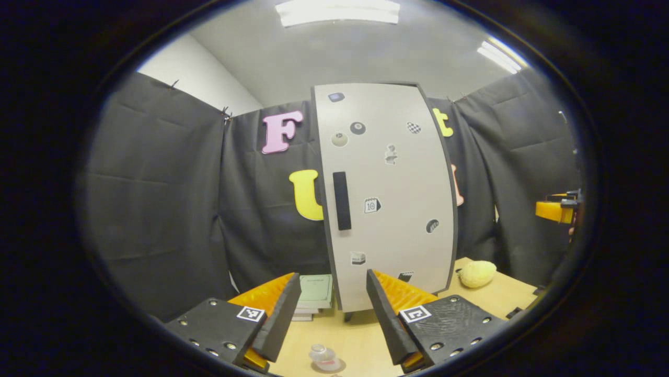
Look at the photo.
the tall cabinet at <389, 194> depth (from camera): 448 mm
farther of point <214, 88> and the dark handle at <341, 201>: Point <214, 88>
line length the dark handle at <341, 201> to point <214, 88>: 2058 mm
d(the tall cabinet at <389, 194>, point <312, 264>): 728 mm
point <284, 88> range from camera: 2115 mm
